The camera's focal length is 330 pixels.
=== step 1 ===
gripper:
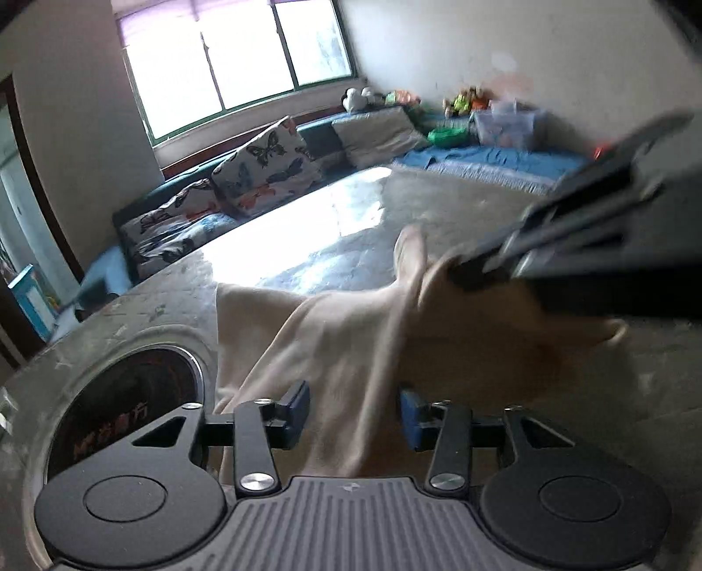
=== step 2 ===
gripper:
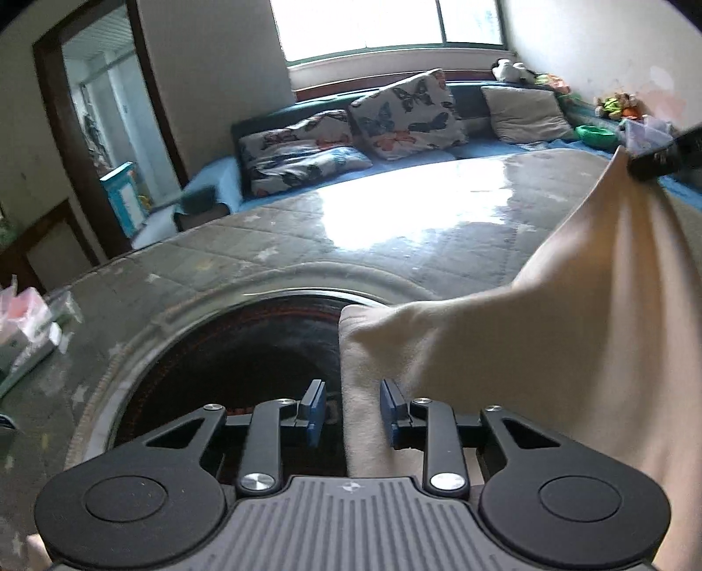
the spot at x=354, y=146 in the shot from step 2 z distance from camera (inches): 64.5
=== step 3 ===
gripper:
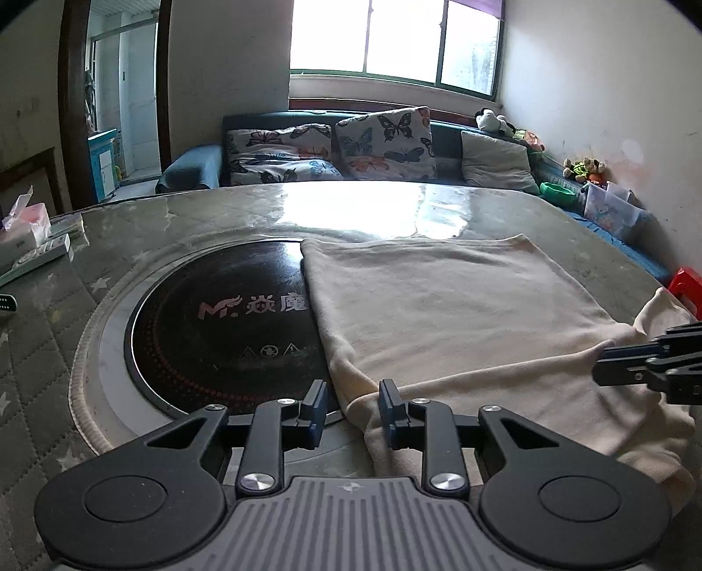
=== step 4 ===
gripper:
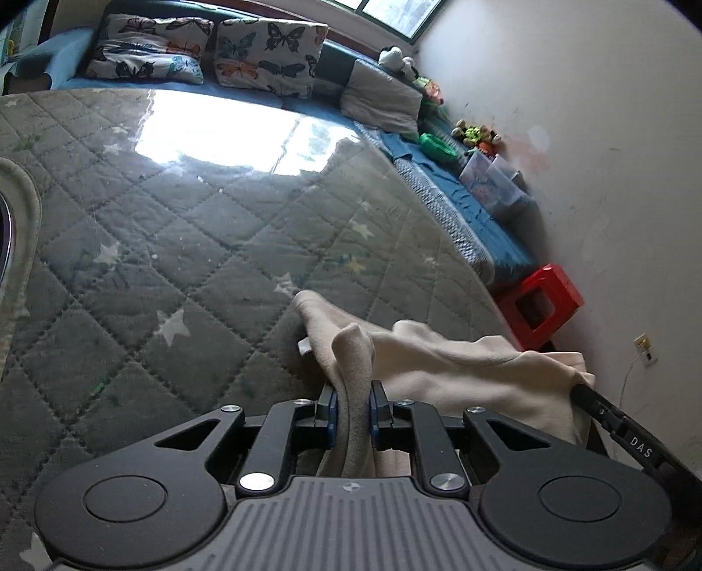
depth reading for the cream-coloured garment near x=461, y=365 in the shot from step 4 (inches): 8.1
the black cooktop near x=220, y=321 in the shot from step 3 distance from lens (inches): 9.3
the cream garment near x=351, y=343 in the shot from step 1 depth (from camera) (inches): 7.4
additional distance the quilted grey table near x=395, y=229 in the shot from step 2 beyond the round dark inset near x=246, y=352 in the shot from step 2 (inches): 3.5
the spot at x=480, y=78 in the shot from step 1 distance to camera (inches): 68.5
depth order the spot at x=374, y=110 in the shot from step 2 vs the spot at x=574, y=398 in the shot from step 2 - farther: spot at x=374, y=110 in the shot from step 2
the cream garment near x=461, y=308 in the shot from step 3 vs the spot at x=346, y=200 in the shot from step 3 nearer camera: cream garment near x=461, y=308 in the shot from step 3
